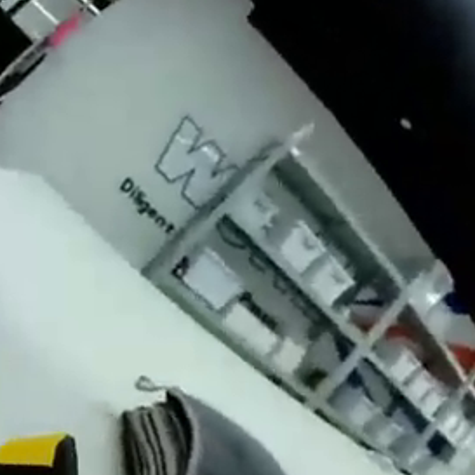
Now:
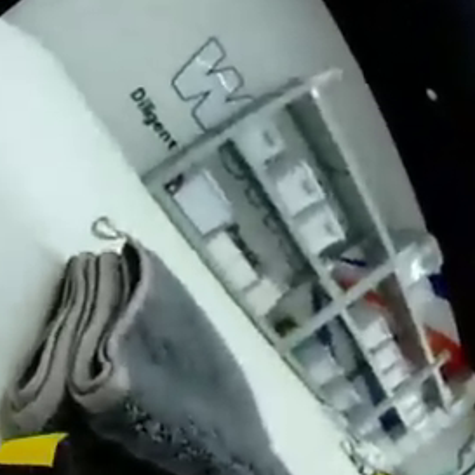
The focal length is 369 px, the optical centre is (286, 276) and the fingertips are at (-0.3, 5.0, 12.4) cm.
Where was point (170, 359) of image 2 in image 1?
out of view
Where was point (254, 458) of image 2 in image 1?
out of view
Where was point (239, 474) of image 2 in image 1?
out of view
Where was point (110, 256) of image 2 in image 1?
[159, 408]
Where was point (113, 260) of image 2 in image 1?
[163, 412]
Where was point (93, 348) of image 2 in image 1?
out of view
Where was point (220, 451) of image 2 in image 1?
out of view
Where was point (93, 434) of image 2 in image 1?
out of view
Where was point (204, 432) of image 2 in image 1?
out of view
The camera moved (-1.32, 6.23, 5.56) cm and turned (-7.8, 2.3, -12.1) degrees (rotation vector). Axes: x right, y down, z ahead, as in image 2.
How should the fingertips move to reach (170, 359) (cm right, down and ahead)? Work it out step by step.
In image 1: out of view, so can't triangulate
Estimated depth ≈ 17.6 cm
Right of the camera ≈ -5.8 cm
Down from the camera ≈ 4.2 cm
From the fingertips = (right, down, depth) - fingertips = (-5.8, 4.2, 17.6) - (-0.3, 5.0, 12.4) = (-5.5, -0.8, 5.2) cm
Between the fingers? no
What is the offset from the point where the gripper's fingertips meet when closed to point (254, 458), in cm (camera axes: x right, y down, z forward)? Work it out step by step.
In image 1: out of view, so can't triangulate
Estimated depth ≈ 16.3 cm
Right of the camera ≈ -1.5 cm
Down from the camera ≈ 8.8 cm
From the fingertips = (right, down, depth) - fingertips = (-1.5, 8.8, 16.3) - (-0.3, 5.0, 12.4) = (-1.2, 3.8, 3.9) cm
Between the fingers? no
